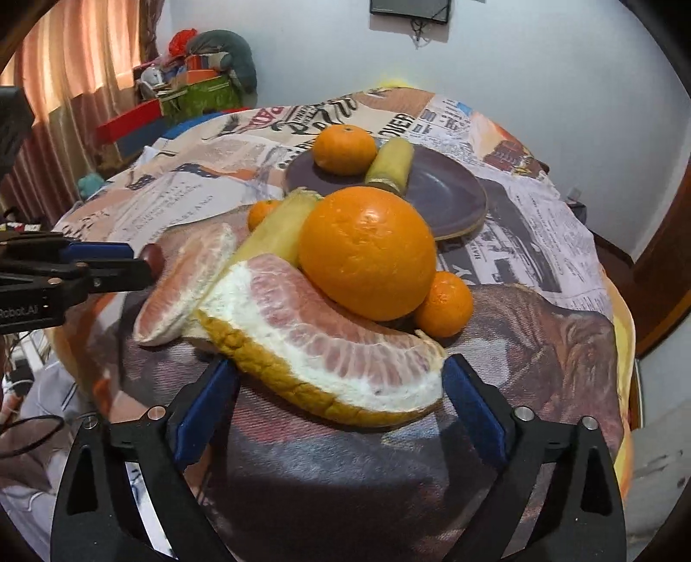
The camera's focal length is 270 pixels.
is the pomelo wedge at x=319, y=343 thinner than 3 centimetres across no
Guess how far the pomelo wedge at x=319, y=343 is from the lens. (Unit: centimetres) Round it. About 10 centimetres.
